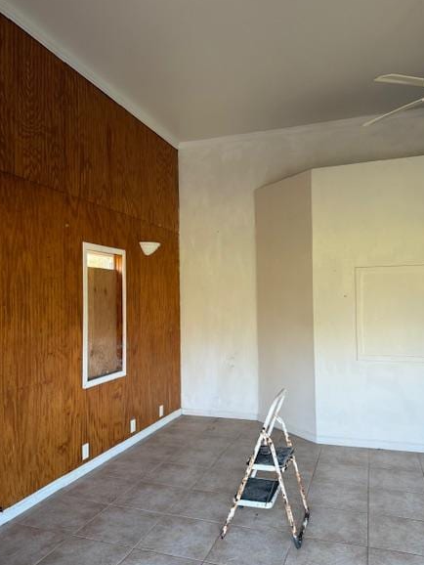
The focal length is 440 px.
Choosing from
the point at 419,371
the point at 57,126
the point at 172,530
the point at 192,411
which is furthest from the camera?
the point at 192,411

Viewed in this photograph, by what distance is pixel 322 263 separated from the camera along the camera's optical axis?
449 centimetres

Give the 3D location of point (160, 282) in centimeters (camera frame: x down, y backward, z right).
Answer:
(0, -520, -61)

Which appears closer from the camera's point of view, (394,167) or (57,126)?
(57,126)

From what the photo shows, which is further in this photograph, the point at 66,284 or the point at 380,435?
the point at 380,435

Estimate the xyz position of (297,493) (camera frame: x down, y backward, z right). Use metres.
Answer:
(1.63, -3.34, 0.66)

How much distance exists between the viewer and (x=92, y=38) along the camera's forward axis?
344cm

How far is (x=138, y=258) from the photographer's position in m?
4.69

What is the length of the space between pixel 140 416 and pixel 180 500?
146cm

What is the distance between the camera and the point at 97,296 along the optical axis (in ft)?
13.1

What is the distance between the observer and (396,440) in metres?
4.21

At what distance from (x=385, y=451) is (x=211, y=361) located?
89.5 inches

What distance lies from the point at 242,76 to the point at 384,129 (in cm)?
189

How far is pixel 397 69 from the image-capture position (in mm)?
3966

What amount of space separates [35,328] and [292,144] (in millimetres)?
3686

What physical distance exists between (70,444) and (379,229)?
345 cm

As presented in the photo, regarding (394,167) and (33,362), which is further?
(394,167)

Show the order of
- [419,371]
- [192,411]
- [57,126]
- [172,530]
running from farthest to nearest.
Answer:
[192,411] > [419,371] > [57,126] > [172,530]

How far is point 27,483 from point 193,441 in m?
1.86

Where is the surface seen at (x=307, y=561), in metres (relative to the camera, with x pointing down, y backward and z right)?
(1.59, -2.46, 0.54)

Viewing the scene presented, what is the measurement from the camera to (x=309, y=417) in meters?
4.53

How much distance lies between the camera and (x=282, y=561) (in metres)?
2.46

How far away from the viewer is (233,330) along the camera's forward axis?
5.49 metres
